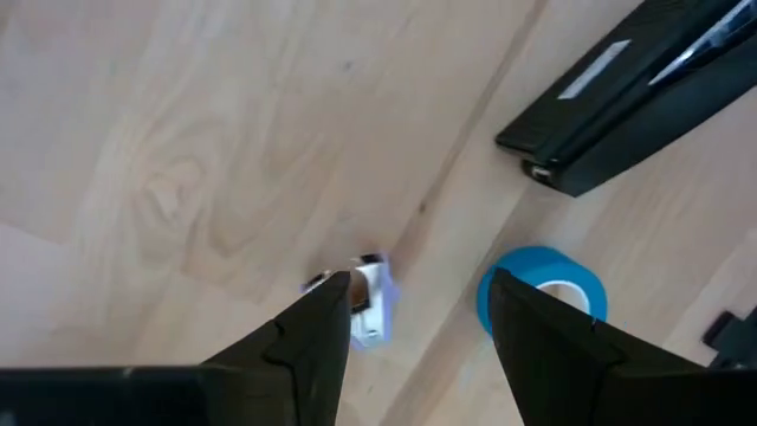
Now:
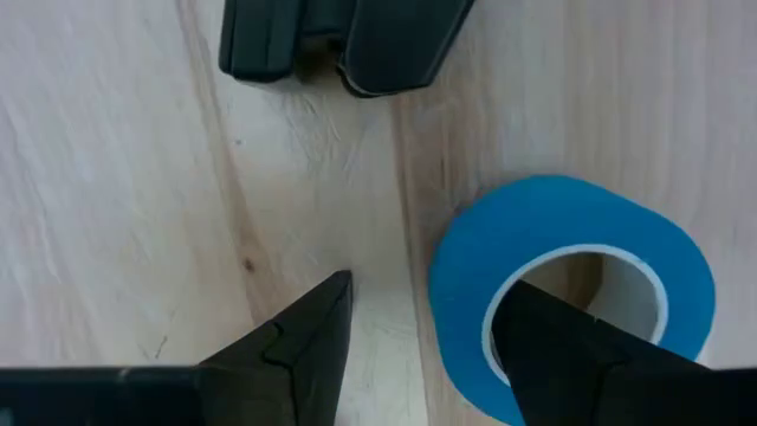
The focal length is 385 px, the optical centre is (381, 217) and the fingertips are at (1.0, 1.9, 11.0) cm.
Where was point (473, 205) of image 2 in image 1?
[511, 253]
